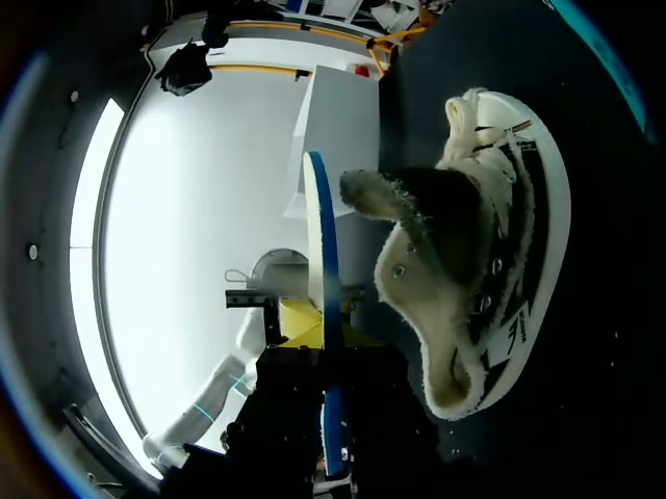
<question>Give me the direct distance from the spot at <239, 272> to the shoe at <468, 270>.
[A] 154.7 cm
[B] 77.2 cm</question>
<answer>[A]</answer>
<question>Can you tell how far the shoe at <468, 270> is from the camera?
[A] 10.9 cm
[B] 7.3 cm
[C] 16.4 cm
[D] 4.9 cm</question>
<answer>[B]</answer>
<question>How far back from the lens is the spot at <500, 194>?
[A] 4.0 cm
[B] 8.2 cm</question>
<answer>[B]</answer>
